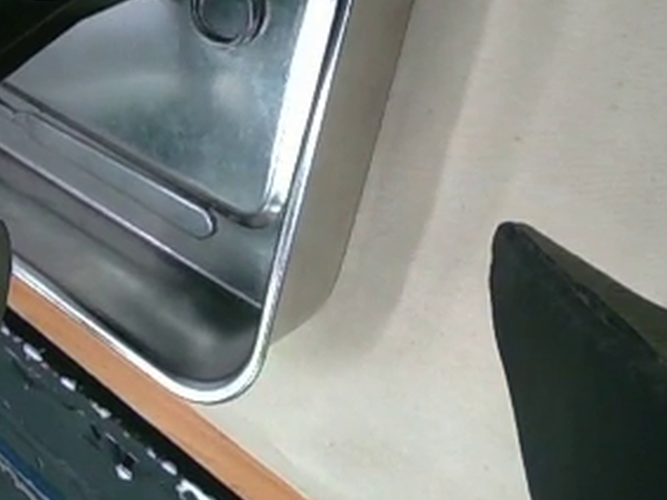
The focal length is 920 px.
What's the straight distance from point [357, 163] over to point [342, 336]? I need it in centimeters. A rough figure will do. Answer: About 6 centimeters
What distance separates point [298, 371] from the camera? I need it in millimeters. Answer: About 304 millimeters
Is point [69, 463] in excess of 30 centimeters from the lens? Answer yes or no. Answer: Yes
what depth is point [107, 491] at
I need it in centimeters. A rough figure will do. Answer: About 39 centimeters
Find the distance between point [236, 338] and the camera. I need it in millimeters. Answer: About 285 millimeters
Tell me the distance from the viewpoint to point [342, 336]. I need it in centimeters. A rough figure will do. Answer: About 29 centimeters
